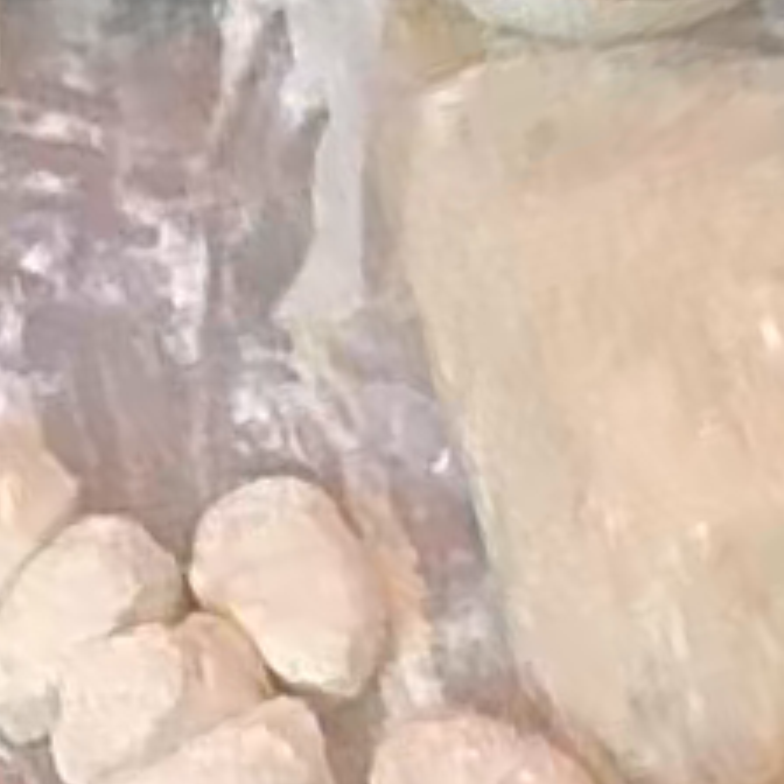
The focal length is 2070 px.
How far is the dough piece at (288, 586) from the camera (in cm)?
56.9
